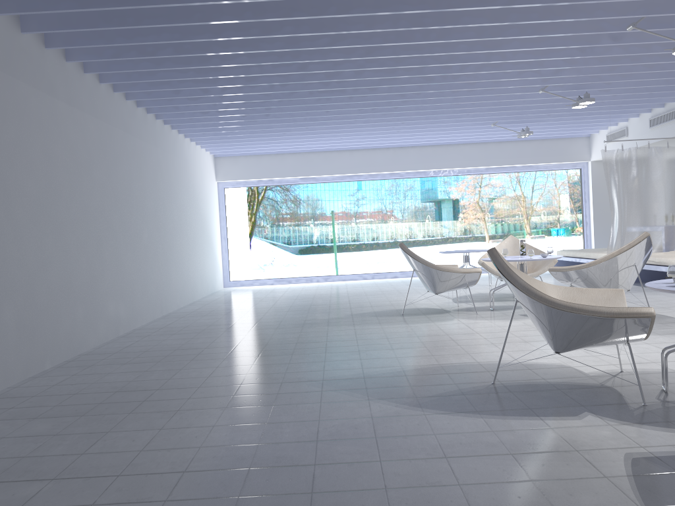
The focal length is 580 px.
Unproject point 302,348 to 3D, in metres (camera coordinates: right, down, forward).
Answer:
(-0.27, 0.75, 4.60)

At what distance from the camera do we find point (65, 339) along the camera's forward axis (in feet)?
15.2

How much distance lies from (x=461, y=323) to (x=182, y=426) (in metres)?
3.22

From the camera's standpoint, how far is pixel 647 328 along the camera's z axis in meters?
2.68

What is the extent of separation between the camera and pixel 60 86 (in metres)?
4.78

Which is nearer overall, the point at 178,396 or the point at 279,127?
the point at 178,396

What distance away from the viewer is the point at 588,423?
252 centimetres

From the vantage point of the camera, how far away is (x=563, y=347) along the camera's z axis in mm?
2921

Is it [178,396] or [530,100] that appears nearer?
[178,396]

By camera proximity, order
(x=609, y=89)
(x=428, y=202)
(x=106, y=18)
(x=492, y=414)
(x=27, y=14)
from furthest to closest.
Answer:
(x=428, y=202)
(x=609, y=89)
(x=106, y=18)
(x=27, y=14)
(x=492, y=414)

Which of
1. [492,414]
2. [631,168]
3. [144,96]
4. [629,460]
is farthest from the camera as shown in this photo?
[631,168]

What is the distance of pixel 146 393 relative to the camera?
3.45 m

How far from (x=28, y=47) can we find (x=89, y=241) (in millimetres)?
1669

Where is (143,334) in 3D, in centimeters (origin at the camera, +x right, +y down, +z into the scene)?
(-192, 80, 578)

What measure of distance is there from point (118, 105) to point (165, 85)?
565 millimetres

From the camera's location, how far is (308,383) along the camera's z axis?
3486 millimetres

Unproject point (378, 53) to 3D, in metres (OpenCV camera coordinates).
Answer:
(0.37, -1.79, 5.26)

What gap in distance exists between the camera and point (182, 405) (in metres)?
3.15

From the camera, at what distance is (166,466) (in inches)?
90.5

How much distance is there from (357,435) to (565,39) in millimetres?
4319

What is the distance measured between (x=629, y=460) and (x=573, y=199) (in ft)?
37.7

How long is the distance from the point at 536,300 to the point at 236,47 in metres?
3.38

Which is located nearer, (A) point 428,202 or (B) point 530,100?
(B) point 530,100
